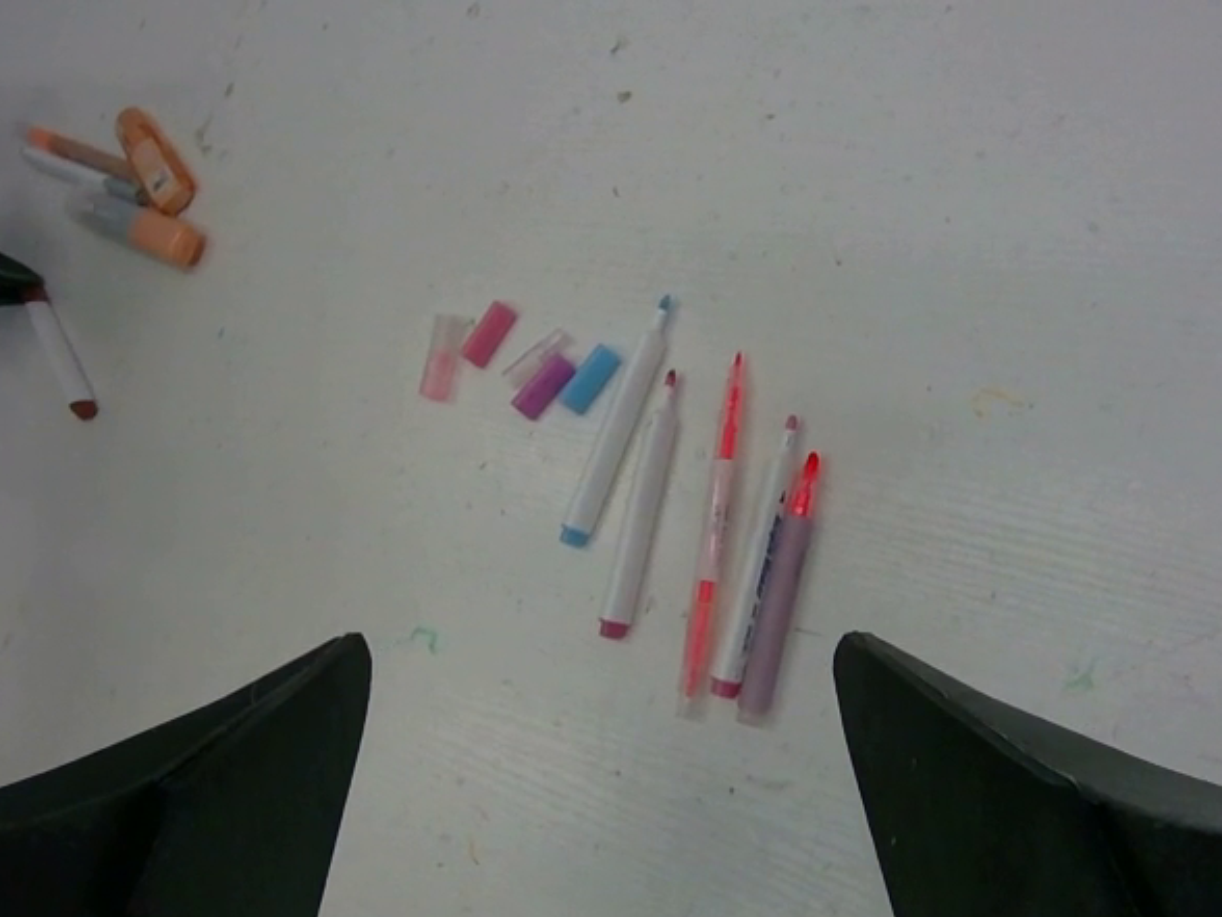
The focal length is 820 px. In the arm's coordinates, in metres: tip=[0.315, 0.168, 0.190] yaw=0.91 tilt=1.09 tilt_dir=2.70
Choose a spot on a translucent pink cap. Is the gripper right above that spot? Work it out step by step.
Translucent pink cap: at (437, 385)
Where the gripper would land: (777, 631)
Gap right in the image ≈ -0.156 m
Gap up in the image ≈ 0.116 m
Image right, in the arm's axes = (cos(yaw), sin(yaw)) = (cos(0.91), sin(0.91)) = (0.614, 0.790)
Image up, in the arm's axes = (-sin(yaw), cos(yaw)) = (-0.790, 0.614)
Move = gap right * image right + gap up * image up = -0.156 * (0.614, 0.790) + 0.116 * (-0.790, 0.614) = (-0.187, -0.052) m
New position = tip + move = (0.315, 0.168) + (-0.187, -0.052) = (0.128, 0.116) m
Distance to move = sqrt((-0.187)^2 + (-0.052)^2) = 0.194 m
Lined up (within 0.02 m)? 0.194 >= 0.02, so no
